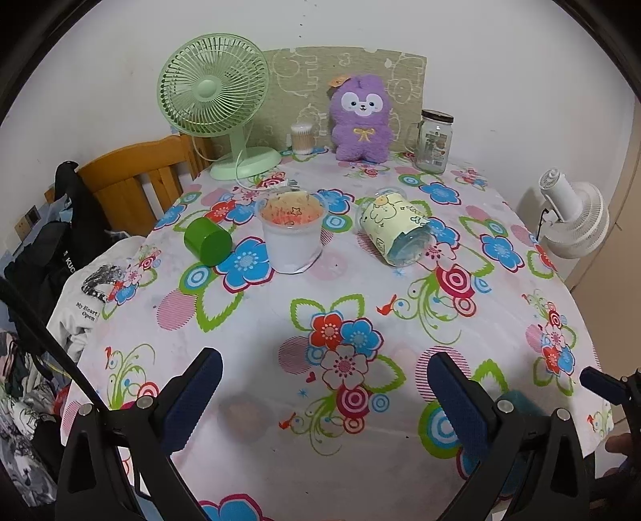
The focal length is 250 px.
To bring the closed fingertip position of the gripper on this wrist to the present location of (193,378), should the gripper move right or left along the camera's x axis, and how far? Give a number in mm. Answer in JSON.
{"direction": "left", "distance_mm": 50}

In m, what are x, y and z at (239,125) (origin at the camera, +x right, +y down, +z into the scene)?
(-0.162, -0.299, 0.391)

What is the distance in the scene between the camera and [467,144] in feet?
1.749

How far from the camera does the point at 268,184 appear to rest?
44.2cm

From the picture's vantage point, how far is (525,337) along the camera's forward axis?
206 millimetres

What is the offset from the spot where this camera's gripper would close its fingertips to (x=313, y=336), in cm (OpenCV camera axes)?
(-0.8, 1.9, 9.7)

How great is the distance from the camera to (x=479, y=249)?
0.307 metres

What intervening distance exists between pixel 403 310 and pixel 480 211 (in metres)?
0.294

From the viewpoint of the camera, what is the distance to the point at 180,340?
0.735ft

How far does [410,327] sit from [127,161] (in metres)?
0.861

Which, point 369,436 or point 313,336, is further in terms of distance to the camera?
point 313,336

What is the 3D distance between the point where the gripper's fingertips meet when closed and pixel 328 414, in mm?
88

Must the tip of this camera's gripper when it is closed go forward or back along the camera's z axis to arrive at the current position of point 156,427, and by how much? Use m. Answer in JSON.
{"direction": "back", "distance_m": 0.076}

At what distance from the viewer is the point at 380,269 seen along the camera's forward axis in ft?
0.930

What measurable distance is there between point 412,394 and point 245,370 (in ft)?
0.487

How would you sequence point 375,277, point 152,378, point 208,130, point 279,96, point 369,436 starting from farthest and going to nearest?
point 279,96 → point 208,130 → point 375,277 → point 152,378 → point 369,436

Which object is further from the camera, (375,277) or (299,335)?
(375,277)

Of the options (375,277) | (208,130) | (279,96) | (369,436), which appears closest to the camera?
(369,436)

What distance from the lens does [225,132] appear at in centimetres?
39.1

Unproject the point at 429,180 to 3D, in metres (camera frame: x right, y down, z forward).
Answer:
(0.223, -0.207, 0.452)

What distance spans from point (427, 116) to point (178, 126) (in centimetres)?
50.1

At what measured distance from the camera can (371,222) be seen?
0.888 ft

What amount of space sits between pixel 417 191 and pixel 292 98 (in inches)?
15.12

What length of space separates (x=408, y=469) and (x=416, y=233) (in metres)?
0.226

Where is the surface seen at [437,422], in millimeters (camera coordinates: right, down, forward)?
(95, 119, 164)

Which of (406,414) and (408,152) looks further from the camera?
(408,152)

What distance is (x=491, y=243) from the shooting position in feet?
1.033
